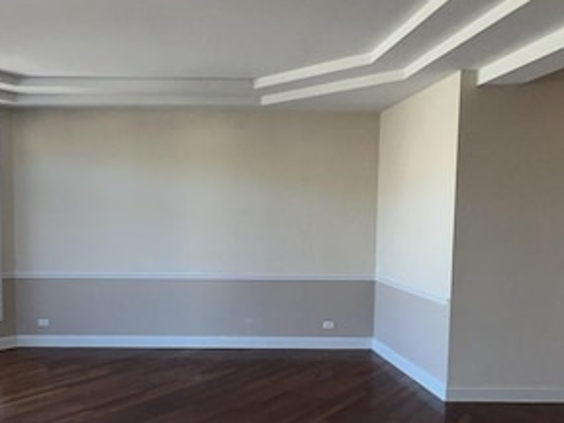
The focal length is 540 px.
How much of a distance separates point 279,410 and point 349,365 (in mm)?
1601

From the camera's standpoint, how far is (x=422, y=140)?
17.6ft

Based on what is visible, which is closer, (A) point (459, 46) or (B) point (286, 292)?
(A) point (459, 46)

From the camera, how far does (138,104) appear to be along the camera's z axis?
5701mm

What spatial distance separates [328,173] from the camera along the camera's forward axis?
636 centimetres

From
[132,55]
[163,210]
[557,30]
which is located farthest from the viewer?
[163,210]

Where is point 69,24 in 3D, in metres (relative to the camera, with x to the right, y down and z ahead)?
(-1.55, -1.34, 3.79)

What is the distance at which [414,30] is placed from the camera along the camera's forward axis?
393cm

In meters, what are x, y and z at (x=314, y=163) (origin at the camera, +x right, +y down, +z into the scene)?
(0.31, -0.52, 6.34)

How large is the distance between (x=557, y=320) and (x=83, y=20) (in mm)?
4395

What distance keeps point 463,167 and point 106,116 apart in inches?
147

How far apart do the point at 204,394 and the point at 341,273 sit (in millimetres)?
2456

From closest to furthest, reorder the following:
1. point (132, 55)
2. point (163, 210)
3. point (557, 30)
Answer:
point (557, 30), point (132, 55), point (163, 210)

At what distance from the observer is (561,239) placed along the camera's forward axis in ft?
15.8

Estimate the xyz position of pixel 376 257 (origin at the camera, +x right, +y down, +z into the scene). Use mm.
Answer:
(1019, 556, 6390)

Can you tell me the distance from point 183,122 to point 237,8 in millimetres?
2639

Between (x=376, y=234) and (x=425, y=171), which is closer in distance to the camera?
(x=425, y=171)

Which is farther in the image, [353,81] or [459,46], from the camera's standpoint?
[353,81]

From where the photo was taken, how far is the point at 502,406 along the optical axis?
4.62 m

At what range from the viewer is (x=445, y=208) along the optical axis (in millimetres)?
4832

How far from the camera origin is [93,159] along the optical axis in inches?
234

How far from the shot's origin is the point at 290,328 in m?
6.29

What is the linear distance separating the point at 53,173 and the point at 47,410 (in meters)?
2.93
